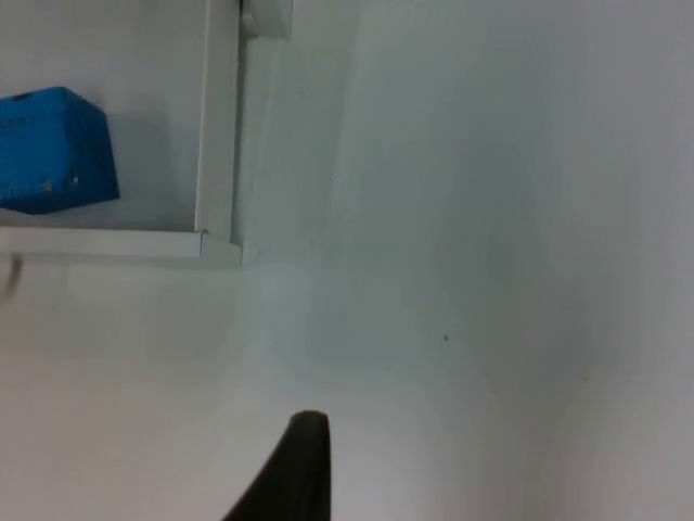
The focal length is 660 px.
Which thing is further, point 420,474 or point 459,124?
point 459,124

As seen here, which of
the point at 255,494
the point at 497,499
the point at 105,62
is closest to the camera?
the point at 255,494

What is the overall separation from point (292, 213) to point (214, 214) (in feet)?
0.185

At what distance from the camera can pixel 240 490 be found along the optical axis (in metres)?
0.348

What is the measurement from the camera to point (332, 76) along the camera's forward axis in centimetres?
39.3

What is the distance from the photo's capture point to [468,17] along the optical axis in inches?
15.54

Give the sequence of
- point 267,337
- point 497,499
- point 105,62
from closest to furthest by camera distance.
point 497,499, point 267,337, point 105,62

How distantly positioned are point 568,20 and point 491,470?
0.261m

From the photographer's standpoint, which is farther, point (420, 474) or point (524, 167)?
point (524, 167)

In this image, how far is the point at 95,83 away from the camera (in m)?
0.401

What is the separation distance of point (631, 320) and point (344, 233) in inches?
6.33

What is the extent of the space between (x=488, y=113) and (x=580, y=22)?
3.06 inches

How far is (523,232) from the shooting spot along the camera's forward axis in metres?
0.366

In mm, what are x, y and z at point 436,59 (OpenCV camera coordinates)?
(53, -130, 391)

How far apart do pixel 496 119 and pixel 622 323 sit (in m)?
0.133

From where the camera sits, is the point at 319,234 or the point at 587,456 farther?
the point at 319,234

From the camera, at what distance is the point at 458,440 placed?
0.346 meters

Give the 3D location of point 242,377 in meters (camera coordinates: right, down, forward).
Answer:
(-0.056, 0.053, 0.360)

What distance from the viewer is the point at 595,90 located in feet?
1.247

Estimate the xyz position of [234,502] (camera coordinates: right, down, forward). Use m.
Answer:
(-0.058, 0.116, 0.347)

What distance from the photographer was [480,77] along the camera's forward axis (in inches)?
15.22

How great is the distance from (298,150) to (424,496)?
0.204 metres

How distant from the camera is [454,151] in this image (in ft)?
1.242
